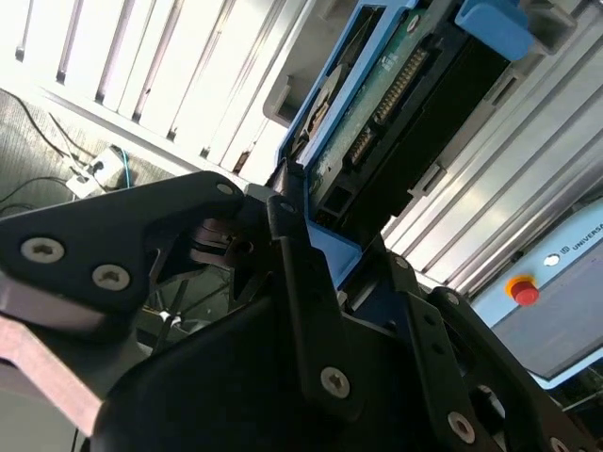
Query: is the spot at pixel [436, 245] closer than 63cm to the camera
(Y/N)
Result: Y
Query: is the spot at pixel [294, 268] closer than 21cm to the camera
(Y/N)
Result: Y
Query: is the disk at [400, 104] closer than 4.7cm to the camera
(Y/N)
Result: N
